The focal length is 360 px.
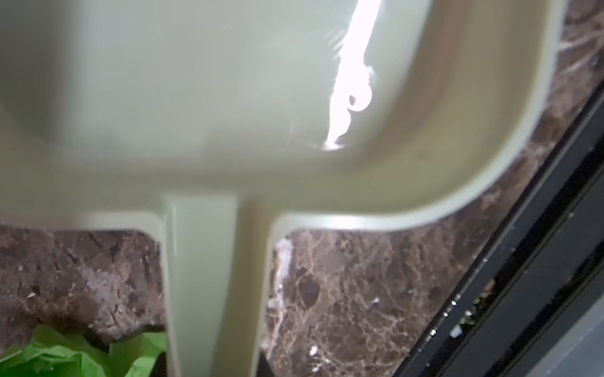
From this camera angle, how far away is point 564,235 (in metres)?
0.16

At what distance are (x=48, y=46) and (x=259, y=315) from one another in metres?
0.07

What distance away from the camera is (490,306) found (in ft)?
0.56

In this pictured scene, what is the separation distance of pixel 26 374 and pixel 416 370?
0.16m

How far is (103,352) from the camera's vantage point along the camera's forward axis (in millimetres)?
128

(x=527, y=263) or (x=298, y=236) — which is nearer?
(x=298, y=236)

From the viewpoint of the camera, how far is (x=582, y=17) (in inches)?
4.64

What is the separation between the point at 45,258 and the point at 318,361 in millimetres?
119

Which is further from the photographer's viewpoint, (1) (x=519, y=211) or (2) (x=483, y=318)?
(2) (x=483, y=318)

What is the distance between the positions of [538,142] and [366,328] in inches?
3.42

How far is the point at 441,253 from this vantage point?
15.0 cm

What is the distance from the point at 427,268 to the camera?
0.15 metres

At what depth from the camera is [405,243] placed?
0.470 ft

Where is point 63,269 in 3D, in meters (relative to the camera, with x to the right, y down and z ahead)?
(-0.084, 0.027, 0.112)

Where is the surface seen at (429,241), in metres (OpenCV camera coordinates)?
(0.043, 0.017, 0.146)

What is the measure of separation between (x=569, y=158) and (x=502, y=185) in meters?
0.02

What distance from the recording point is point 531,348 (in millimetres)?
190

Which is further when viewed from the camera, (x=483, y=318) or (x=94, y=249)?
(x=483, y=318)

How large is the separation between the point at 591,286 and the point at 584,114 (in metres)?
0.07

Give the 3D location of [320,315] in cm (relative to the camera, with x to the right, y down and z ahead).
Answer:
(0.5, 4.7, 15.2)

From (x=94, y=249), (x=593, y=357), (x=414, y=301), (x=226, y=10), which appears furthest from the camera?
(x=593, y=357)

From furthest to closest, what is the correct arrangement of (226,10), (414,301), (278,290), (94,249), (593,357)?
(593,357)
(414,301)
(278,290)
(94,249)
(226,10)

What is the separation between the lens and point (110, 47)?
0.07 meters
